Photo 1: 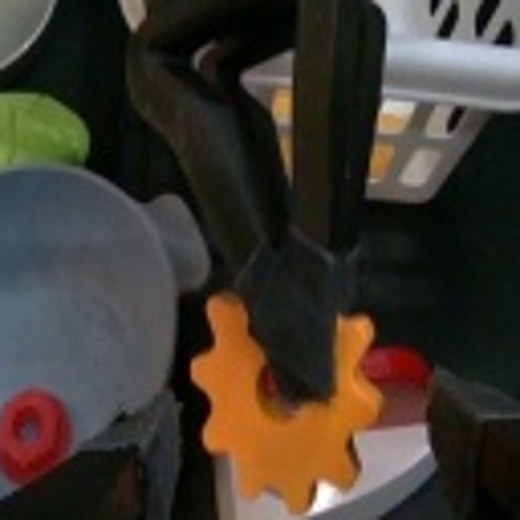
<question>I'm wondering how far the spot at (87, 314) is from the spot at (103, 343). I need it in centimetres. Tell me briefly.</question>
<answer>Best guess: 1.4 centimeters.</answer>
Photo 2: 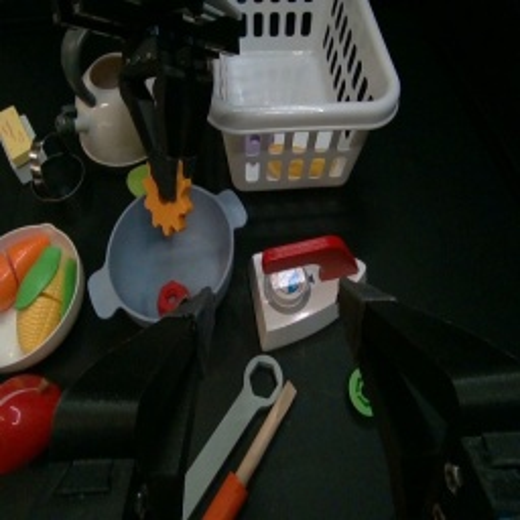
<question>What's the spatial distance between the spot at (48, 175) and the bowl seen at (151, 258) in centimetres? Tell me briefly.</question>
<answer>Looks like 14.4 centimeters.</answer>
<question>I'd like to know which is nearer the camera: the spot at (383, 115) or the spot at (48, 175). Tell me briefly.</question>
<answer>Closer: the spot at (383, 115)</answer>
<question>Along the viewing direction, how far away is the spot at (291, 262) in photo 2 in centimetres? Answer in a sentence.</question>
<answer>The depth is 28.9 centimeters.</answer>
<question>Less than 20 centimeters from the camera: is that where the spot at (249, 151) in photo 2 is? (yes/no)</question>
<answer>No.</answer>
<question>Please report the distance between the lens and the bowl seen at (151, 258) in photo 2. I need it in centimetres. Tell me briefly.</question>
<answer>Maybe 33.6 centimeters.</answer>
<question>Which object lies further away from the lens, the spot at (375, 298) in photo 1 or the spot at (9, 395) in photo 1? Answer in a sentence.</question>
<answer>That's the spot at (375, 298) in photo 1.</answer>
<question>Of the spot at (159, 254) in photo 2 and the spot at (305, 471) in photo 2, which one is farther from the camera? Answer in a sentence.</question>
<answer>I'd go with the spot at (159, 254) in photo 2.</answer>
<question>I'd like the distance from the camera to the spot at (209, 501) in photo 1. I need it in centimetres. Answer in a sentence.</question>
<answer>The spot at (209, 501) in photo 1 sits about 28.3 centimeters away.</answer>
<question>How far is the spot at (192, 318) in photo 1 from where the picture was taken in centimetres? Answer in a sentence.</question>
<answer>The camera is 32.0 centimeters from the spot at (192, 318) in photo 1.</answer>
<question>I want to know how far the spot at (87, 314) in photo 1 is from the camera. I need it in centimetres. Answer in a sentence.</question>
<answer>The spot at (87, 314) in photo 1 sits about 30.4 centimeters away.</answer>
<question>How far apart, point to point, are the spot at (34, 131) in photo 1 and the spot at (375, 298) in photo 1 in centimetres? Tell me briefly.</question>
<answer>Close to 18.5 centimeters.</answer>
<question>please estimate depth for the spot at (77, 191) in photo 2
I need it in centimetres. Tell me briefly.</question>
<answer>35.1 centimeters.</answer>
